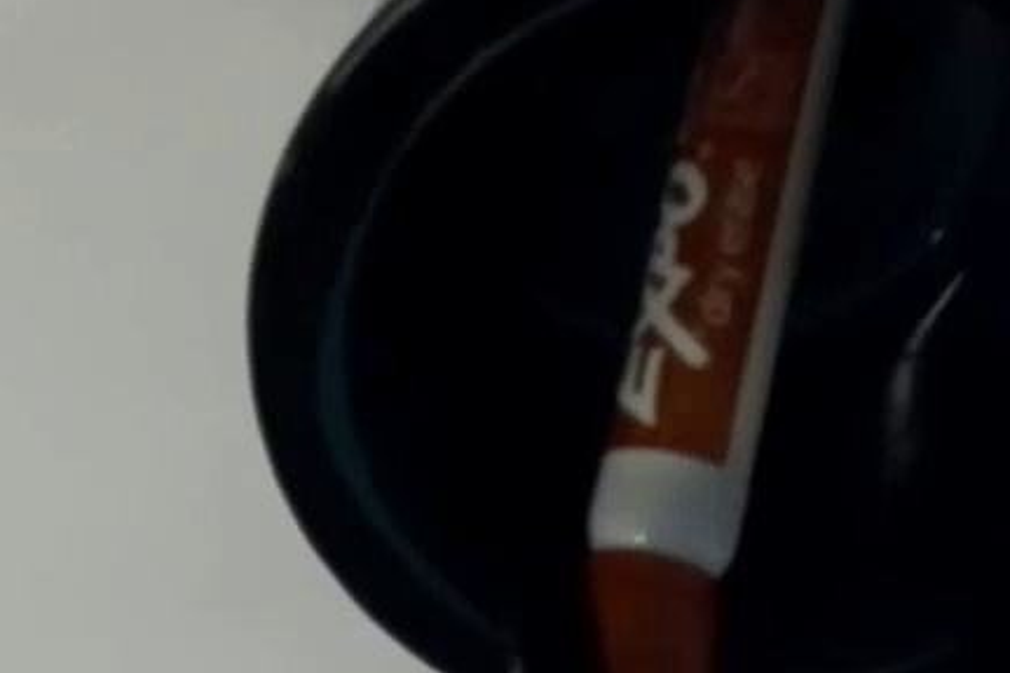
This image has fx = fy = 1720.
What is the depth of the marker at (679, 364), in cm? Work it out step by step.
Real span: about 1.7 cm
Opposite edges: (626, 354), (770, 382)
Apparent span = sqrt((770 - 626)^2 + (382 - 354)^2) = 147 px
Depth = focal length * real span / apparent span = 1720 * 1.7 / 147 = 19.9 cm
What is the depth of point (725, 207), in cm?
19.9
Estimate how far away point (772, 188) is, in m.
0.200
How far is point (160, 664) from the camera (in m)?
0.326
